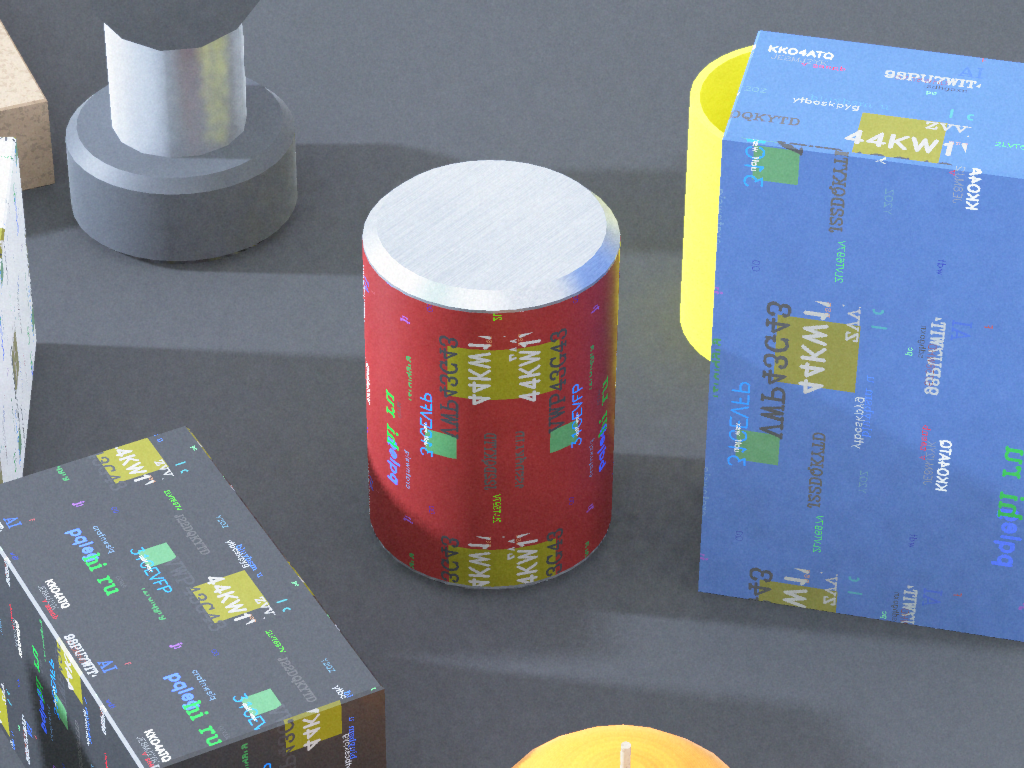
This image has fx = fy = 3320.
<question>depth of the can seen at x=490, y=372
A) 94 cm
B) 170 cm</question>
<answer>A</answer>
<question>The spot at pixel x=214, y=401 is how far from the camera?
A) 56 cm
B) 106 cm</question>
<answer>B</answer>
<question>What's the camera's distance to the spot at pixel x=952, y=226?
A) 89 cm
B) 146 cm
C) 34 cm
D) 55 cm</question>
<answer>A</answer>
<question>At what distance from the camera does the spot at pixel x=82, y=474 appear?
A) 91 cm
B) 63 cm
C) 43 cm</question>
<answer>A</answer>
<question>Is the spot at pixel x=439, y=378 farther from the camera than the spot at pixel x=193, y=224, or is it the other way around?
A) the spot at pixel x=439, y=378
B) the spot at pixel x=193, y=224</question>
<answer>B</answer>
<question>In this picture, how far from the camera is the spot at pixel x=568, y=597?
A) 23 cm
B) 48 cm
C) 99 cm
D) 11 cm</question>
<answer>C</answer>
